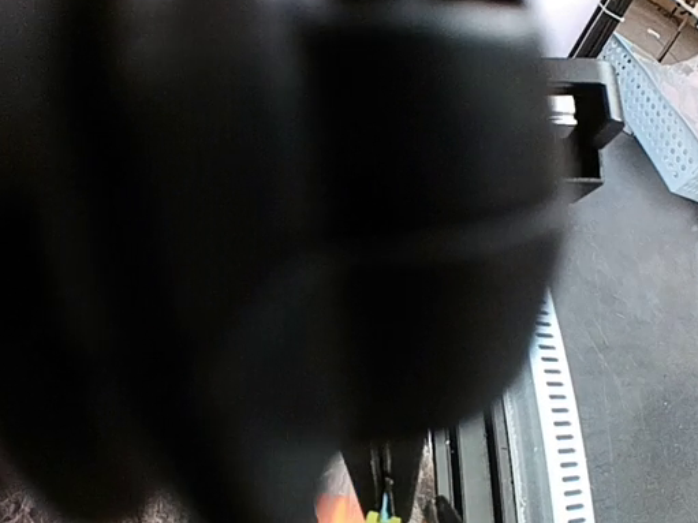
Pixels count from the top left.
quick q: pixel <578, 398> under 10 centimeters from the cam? no
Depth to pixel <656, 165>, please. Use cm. 56.1 centimeters or so.
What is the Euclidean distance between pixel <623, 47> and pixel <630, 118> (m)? The distance is about 0.116 meters.
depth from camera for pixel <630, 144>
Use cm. Pixel <630, 144> sits about 61.6 centimeters away.
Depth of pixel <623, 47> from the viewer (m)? That's 0.586 meters.
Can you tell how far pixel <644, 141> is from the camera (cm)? Around 57.8 centimeters.
